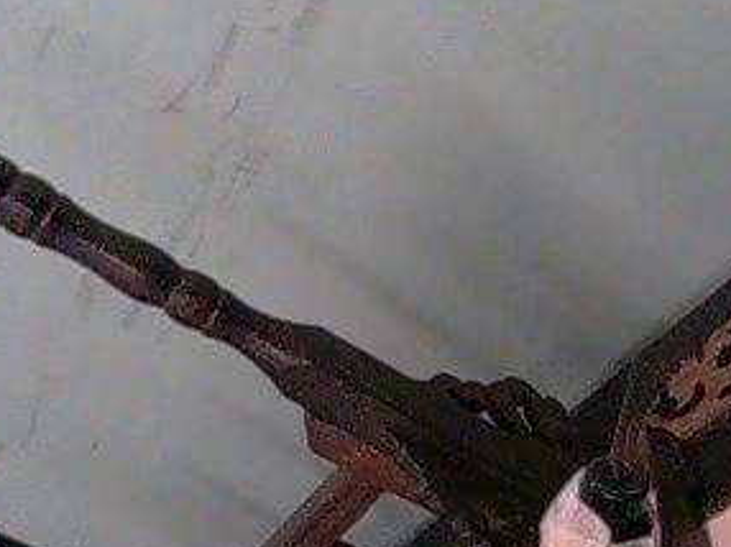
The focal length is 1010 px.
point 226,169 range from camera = 346 mm
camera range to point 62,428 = 439 mm
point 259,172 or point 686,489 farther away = Point 259,172
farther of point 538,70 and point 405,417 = Point 538,70
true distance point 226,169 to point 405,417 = 139 mm
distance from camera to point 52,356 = 411 mm
